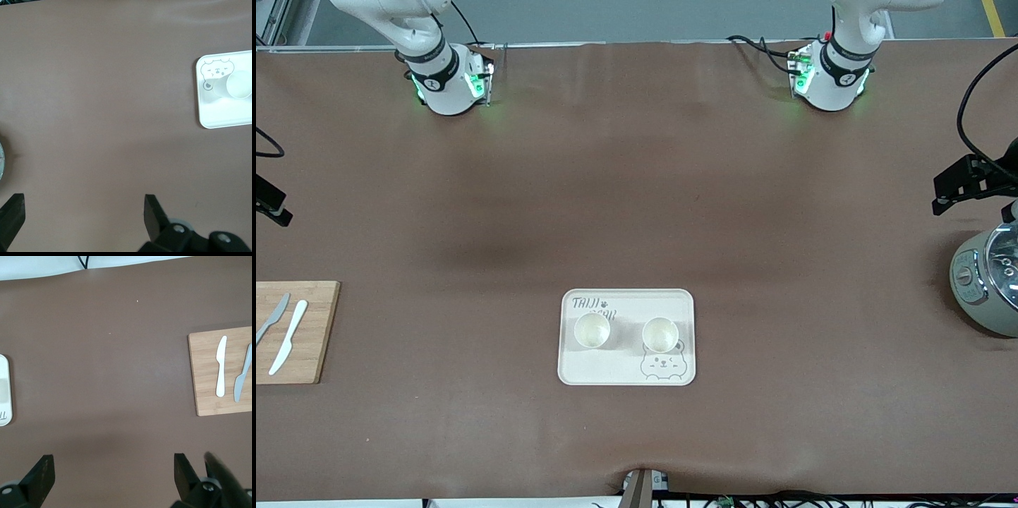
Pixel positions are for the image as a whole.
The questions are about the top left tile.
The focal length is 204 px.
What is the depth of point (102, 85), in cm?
61.7
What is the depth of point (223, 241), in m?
0.092
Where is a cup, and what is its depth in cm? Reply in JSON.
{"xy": [240, 85], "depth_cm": 53.8}
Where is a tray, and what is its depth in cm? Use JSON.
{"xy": [227, 117], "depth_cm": 62.5}
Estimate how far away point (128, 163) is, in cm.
63.9
